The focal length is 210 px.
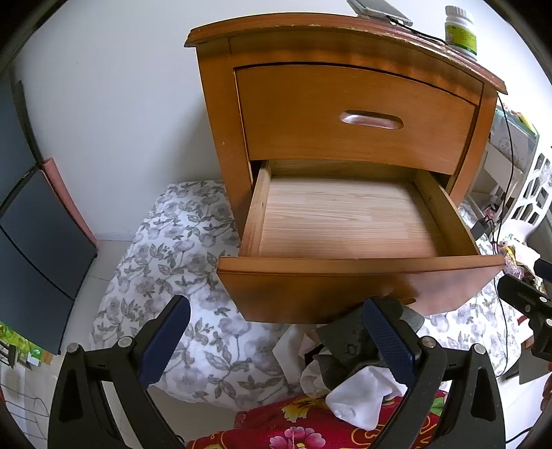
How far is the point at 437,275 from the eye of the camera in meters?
0.179

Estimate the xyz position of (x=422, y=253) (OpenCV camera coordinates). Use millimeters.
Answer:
(253, 28, 300)

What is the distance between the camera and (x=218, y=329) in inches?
16.25

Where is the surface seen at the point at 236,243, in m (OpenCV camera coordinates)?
(-0.105, 0.017, 0.566)

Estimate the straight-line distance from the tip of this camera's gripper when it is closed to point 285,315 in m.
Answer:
0.157

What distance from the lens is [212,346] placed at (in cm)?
38.7

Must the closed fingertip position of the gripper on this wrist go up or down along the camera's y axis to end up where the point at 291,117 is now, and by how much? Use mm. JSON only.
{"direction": "up", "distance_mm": 202}

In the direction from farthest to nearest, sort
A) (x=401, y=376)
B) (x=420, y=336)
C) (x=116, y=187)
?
(x=116, y=187) > (x=420, y=336) > (x=401, y=376)

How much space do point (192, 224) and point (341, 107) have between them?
53.8cm

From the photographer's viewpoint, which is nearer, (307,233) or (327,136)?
(327,136)

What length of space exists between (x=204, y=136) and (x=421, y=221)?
0.707 m

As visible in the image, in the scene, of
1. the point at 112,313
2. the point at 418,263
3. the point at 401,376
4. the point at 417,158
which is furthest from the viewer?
the point at 112,313

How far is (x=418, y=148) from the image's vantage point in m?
0.263

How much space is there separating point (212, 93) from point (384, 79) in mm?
235

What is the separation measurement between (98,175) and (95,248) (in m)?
0.648

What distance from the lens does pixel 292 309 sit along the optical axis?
0.251m

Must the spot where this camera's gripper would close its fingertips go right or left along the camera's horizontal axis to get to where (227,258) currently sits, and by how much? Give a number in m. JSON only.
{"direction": "left", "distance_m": 0.047}

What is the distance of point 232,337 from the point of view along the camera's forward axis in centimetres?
40.0

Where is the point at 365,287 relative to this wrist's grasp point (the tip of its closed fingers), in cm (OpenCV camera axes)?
(9.4, 1.8, 7.0)

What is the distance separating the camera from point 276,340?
39.1 cm

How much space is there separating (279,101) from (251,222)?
0.171 m

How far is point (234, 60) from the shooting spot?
0.196 meters

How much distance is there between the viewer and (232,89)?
22.8 centimetres

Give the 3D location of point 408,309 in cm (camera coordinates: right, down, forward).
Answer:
(16.5, 8.9, 21.2)

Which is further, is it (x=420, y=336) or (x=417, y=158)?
(x=420, y=336)

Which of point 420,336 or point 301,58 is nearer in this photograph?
point 301,58

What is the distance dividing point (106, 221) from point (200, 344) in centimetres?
123.0
